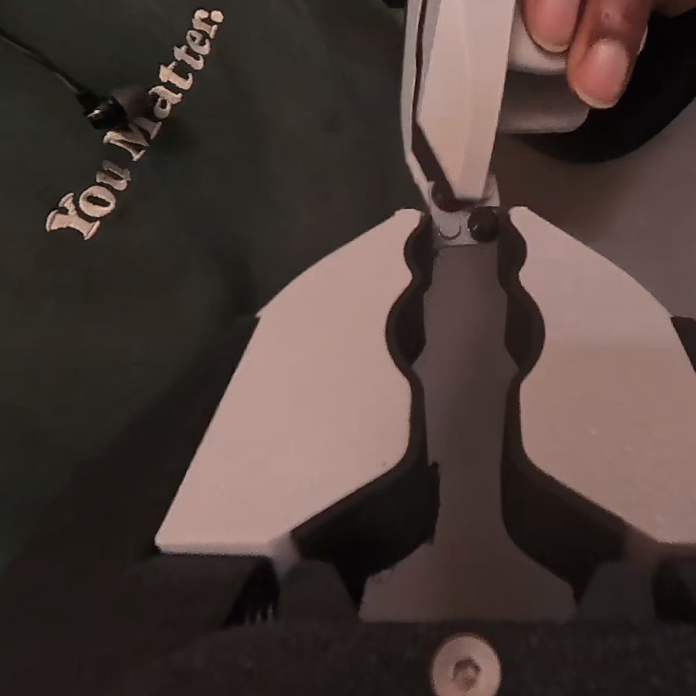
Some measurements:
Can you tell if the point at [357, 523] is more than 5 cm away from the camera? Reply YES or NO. YES.
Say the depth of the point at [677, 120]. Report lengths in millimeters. The camera is 216 mm from the point at [677, 120].
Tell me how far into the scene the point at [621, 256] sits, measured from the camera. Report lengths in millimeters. I'd say 217 mm.
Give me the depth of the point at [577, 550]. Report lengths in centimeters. Close to 7.0 cm.
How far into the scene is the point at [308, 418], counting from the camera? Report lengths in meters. 0.082 m or so.
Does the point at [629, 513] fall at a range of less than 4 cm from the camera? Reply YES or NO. NO.
